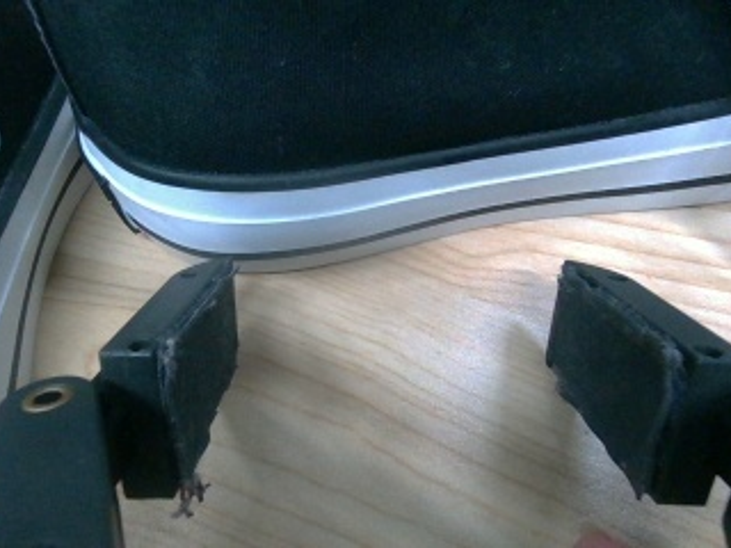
farther one between the point at x=272, y=485 and the point at x=519, y=94: The point at x=272, y=485
depth at the sneaker sole @ x=410, y=195: 11.4 cm
the point at x=259, y=295 observed depth: 13.7 cm
measured distance the point at x=608, y=423 to the sneaker sole @ x=410, y=195: 6.1 cm
estimated depth of the point at x=375, y=466: 12.3 cm
the point at x=608, y=423 vs the point at x=611, y=213 farther: The point at x=611, y=213
